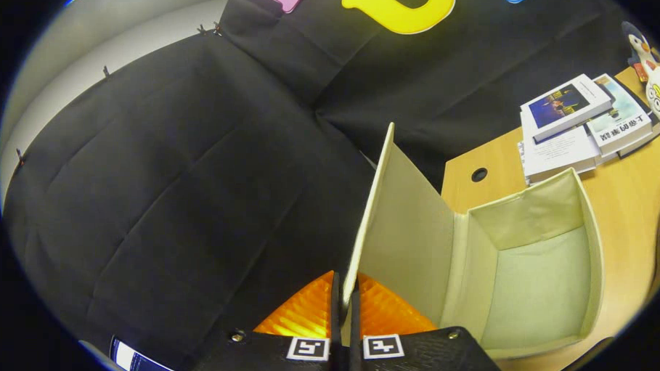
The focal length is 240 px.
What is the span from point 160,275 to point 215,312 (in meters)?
0.182

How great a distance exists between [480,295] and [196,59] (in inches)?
46.39

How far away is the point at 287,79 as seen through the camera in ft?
2.928

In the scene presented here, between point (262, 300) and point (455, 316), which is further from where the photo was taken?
point (262, 300)

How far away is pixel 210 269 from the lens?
54.2 centimetres

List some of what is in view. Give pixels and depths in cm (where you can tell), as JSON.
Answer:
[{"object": "wooden table", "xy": [630, 200]}, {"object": "pale fabric storage box", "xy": [535, 273], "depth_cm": 27.2}]

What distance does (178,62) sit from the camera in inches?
26.02

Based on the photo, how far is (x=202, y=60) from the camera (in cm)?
72.1

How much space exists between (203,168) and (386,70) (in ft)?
2.228

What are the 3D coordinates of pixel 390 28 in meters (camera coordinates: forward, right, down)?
(0.567, 0.179, -0.558)

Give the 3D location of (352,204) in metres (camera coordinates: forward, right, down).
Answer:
(0.876, 0.083, 0.080)

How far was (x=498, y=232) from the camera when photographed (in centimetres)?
33.3

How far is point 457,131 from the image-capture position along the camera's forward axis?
0.736m

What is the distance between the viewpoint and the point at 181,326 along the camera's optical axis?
0.425 m

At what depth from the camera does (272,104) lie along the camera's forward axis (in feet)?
2.728

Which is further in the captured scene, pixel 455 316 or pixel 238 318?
pixel 238 318

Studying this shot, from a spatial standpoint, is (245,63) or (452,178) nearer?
(452,178)

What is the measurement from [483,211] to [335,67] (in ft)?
2.421
